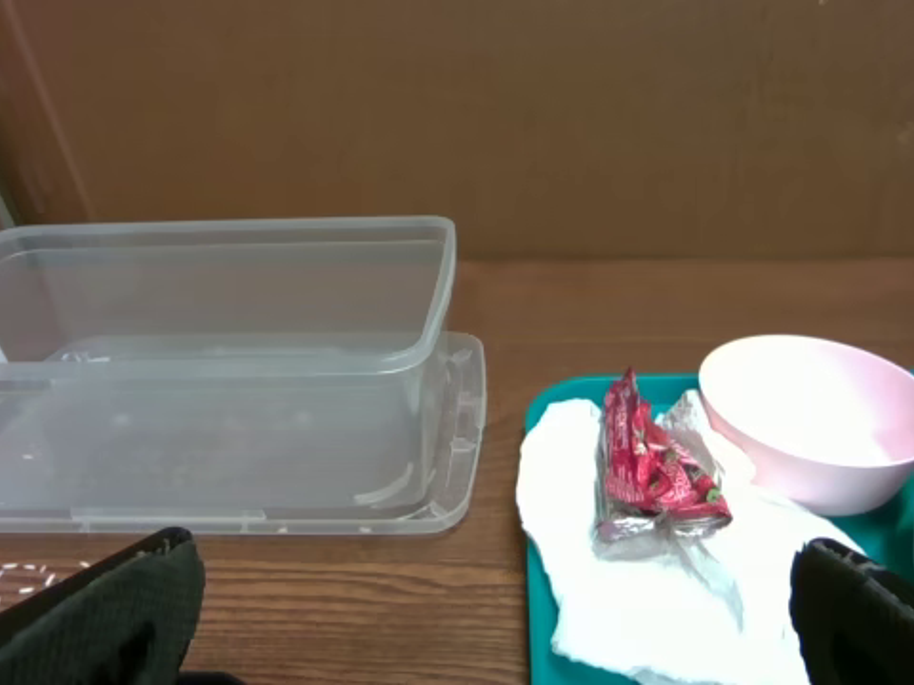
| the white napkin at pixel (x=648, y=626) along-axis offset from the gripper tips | 103 mm |
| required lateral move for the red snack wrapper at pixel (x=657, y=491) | right |
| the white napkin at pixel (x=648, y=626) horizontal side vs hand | right |
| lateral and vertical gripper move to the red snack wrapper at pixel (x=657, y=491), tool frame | right: 77 mm, down: 125 mm |
